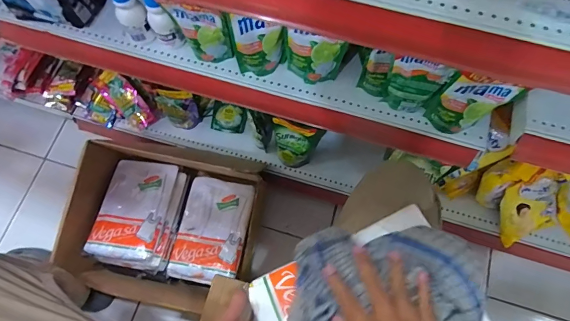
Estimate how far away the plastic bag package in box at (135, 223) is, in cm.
81.4
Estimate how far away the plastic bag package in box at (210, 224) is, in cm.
81.0
